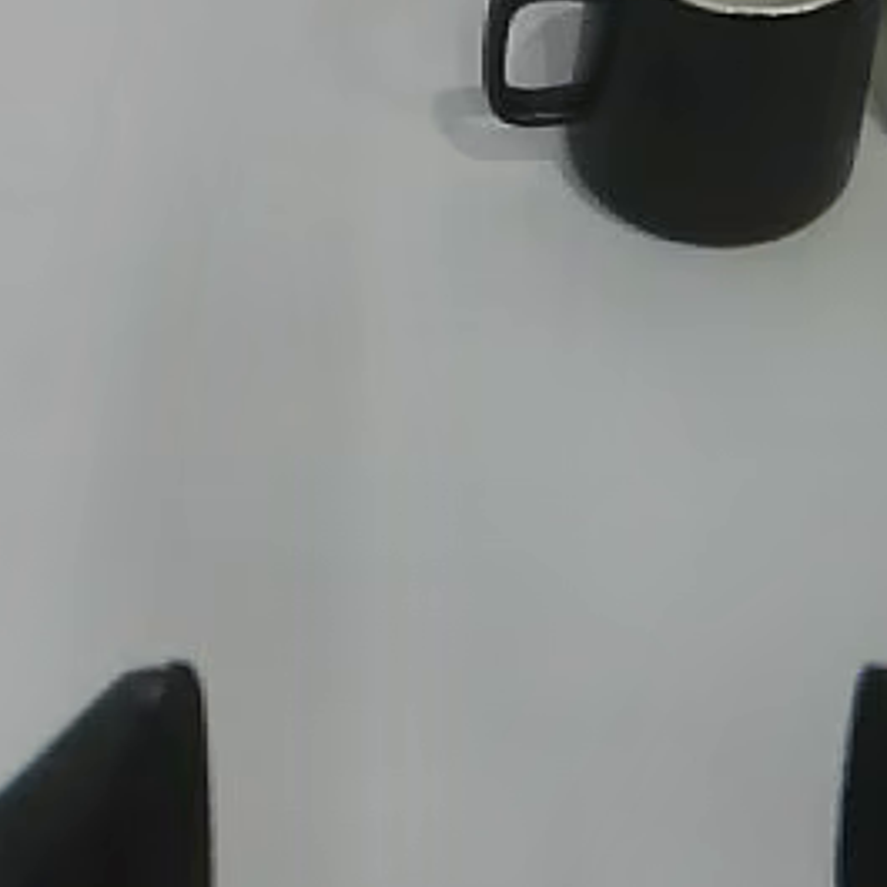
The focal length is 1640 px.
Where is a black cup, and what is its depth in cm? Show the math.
Pixel: (717, 98)
Endpoints: (489, 6), (869, 69)
Apparent span = sqrt((869 - 489)^2 + (69 - 6)^2) = 385 px
Physical span ≈ 10.9 cm
Depth = focal length * physical span / apparent span = 1640 * 10.9 / 385 = 46.4 cm
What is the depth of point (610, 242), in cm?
48.8
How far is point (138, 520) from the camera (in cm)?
40.9
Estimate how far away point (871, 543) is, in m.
0.413
